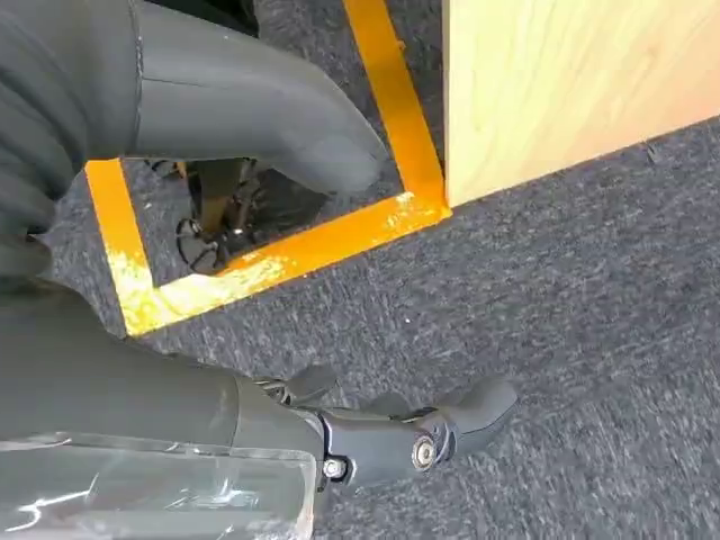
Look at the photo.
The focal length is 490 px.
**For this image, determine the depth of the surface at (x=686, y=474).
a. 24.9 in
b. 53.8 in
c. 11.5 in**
a

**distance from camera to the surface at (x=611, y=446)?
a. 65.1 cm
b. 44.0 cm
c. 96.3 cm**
a

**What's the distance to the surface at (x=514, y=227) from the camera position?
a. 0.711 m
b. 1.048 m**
a

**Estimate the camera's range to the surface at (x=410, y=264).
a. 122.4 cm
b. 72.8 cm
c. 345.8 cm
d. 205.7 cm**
b

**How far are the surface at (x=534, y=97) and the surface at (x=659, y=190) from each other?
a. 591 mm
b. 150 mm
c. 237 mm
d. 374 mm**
d

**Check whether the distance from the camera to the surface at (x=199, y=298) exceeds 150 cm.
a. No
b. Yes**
a

